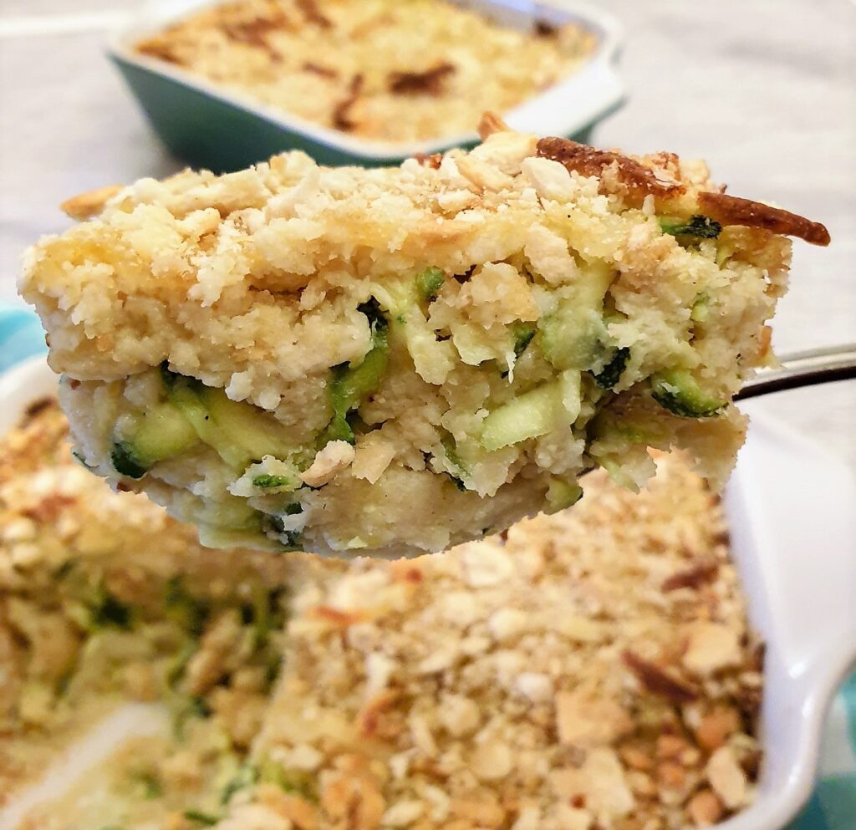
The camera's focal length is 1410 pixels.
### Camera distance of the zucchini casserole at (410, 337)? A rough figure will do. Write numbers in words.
one hundred forty-nine millimetres

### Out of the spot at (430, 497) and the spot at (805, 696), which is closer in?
the spot at (430, 497)

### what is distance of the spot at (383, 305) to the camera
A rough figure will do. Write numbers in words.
one hundred forty-nine millimetres

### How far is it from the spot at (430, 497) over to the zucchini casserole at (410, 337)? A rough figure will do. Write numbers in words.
twenty-one millimetres

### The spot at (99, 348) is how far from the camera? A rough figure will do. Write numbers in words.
one hundred forty-eight millimetres

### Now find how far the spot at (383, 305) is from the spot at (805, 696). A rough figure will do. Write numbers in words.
eighty-seven millimetres

